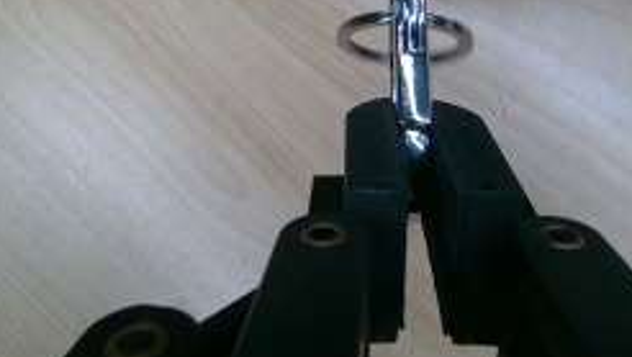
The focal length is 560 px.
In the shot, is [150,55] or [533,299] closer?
[533,299]

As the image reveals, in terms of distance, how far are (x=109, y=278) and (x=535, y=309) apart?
0.163 meters

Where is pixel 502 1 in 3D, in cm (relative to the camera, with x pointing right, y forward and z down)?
(6.5, 18.6, -6.2)

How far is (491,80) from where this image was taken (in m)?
0.186

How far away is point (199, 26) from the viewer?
0.195m

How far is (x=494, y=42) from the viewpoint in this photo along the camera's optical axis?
0.186 m

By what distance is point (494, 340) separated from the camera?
81 millimetres

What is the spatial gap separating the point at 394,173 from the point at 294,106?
0.117m

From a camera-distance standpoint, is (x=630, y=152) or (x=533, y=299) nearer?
(x=533, y=299)

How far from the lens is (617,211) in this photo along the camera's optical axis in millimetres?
182

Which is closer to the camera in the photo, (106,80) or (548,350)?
(548,350)

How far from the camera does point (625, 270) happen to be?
0.064 meters

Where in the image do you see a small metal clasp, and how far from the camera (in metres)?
(409, 62), 0.094 metres

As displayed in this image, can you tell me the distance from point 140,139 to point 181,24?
0.043 meters

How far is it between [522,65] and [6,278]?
189 millimetres

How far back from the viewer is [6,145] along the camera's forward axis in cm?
20.0

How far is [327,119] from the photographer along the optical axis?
7.53 inches

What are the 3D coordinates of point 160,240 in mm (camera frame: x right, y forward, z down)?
(-52, 195, 20)
